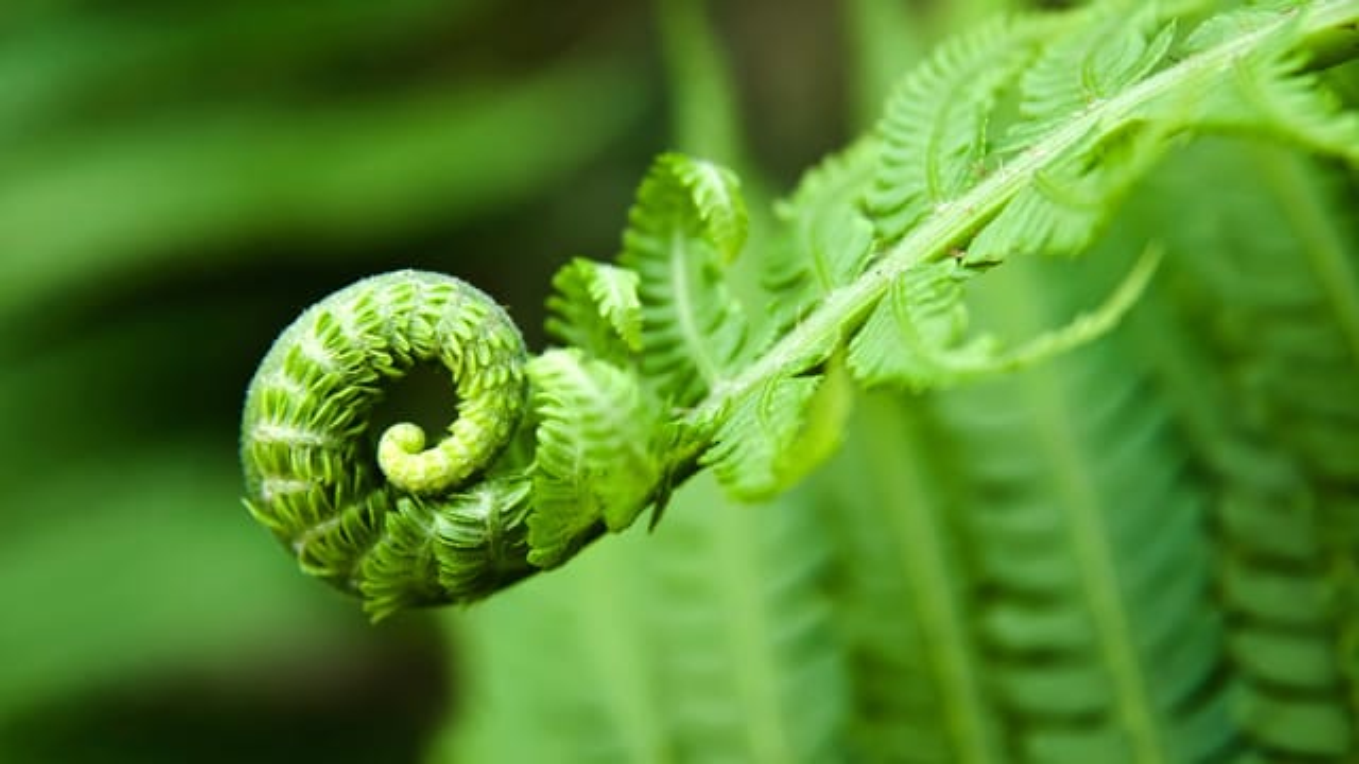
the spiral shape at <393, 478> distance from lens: 26.7 cm
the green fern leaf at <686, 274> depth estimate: 28.7 cm
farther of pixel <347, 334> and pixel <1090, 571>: Pixel <1090, 571>
